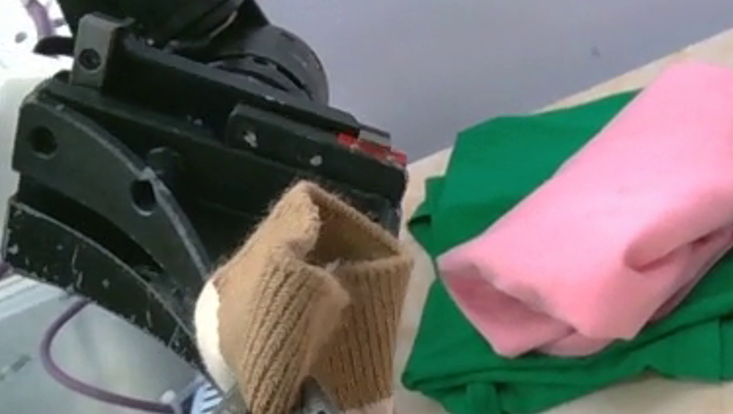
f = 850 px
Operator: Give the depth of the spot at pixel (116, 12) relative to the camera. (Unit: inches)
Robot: 11.3 inches
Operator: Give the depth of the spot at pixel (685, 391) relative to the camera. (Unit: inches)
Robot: 16.0 inches
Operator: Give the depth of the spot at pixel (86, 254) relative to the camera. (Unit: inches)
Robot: 8.5 inches
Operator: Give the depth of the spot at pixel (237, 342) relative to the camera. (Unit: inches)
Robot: 5.3 inches
